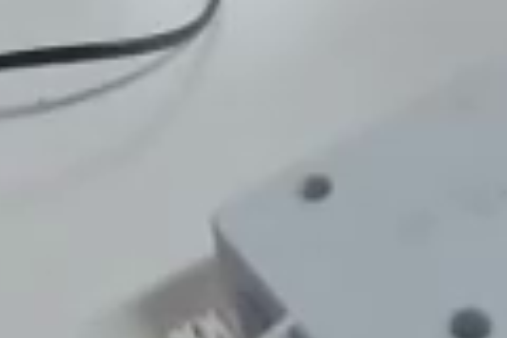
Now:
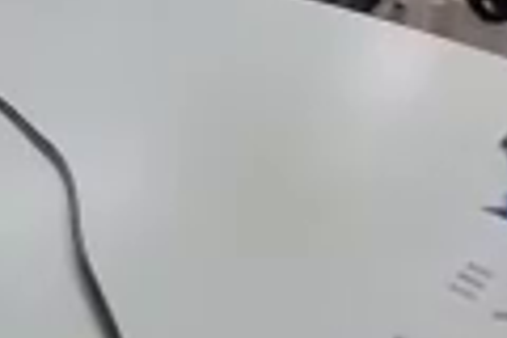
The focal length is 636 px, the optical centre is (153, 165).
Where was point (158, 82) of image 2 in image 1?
out of view
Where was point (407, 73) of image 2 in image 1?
out of view
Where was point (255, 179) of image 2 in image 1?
out of view
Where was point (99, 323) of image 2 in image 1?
out of view
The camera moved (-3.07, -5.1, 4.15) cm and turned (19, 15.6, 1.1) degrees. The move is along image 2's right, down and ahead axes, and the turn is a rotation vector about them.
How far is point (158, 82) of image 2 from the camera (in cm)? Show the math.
Match in image 1: out of view, so can't triangulate
Depth by eye ≈ 38.0 cm
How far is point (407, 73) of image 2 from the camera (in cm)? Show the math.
Match in image 1: out of view, so can't triangulate
Depth by eye ≈ 39.3 cm
